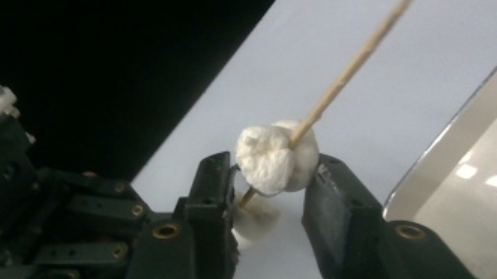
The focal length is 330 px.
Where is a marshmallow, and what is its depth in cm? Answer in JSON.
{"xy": [278, 167], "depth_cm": 8.7}
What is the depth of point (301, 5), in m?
0.395
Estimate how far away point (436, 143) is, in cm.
16.8
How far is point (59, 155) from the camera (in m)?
0.697
